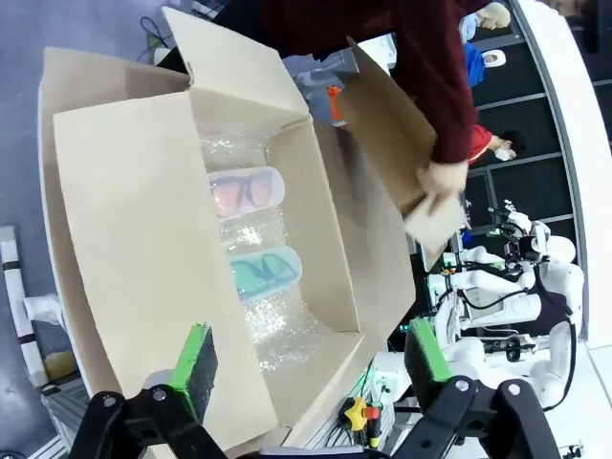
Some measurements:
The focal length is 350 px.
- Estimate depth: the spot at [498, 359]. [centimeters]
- 442.5 cm or so.
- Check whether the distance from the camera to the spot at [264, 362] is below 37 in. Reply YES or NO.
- YES
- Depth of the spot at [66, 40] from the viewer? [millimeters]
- Its depth is about 1030 mm.
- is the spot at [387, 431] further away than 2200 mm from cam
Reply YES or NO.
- NO
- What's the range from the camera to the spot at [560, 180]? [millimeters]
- Depth: 3891 mm.
